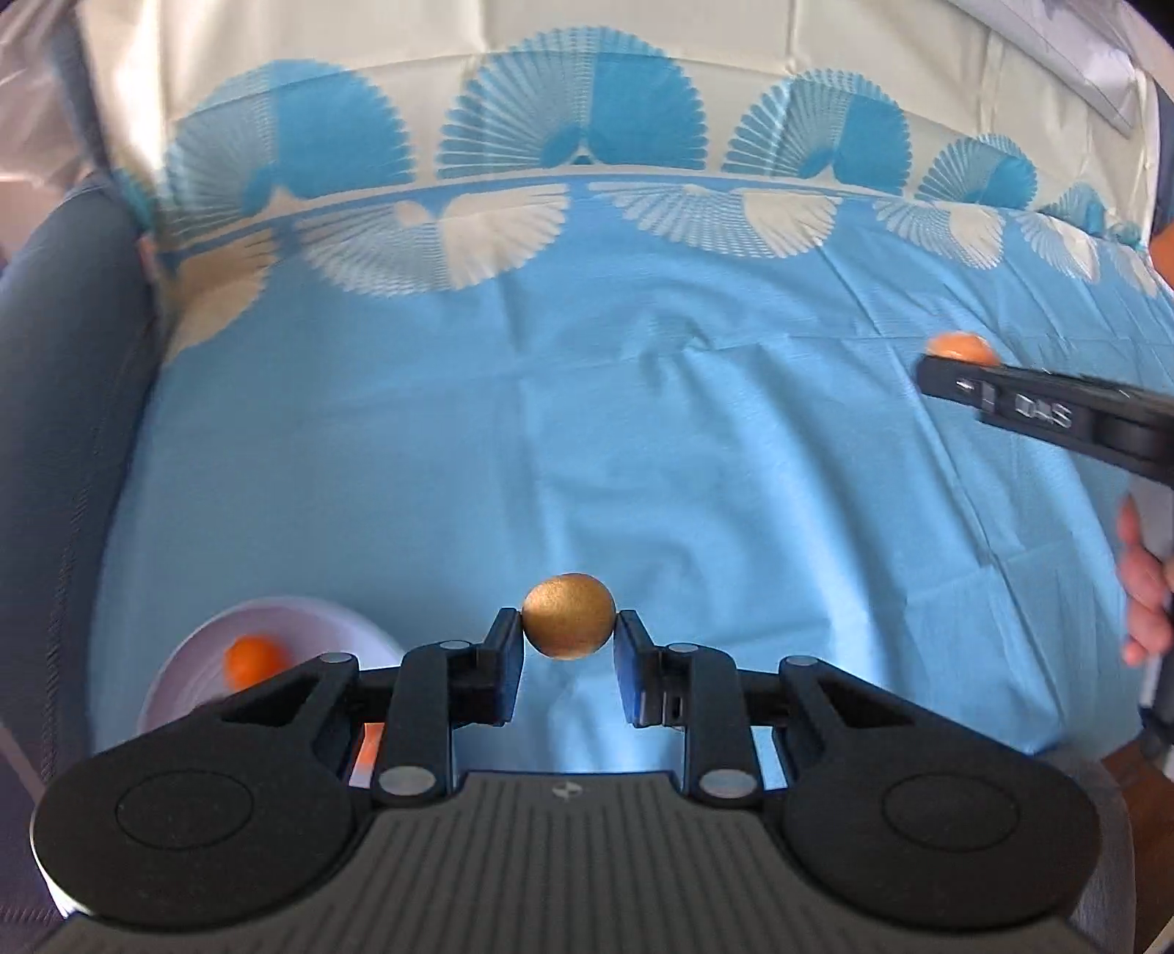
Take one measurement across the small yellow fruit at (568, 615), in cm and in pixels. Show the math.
Real span ≈ 2.4 cm
Edge pixels: (560, 576), (577, 658)
Apparent span = sqrt((577 - 560)^2 + (658 - 576)^2) = 84 px
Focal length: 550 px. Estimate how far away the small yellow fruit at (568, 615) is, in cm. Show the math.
Distance = focal length * real span / apparent span = 550 * 2.4 / 84 = 15.7 cm
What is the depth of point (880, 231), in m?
0.49
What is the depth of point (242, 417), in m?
0.37
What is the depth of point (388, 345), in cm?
40.5
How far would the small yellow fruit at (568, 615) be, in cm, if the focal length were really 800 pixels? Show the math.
Distance = focal length * real span / apparent span = 800 * 2.4 / 84 = 22.9 cm
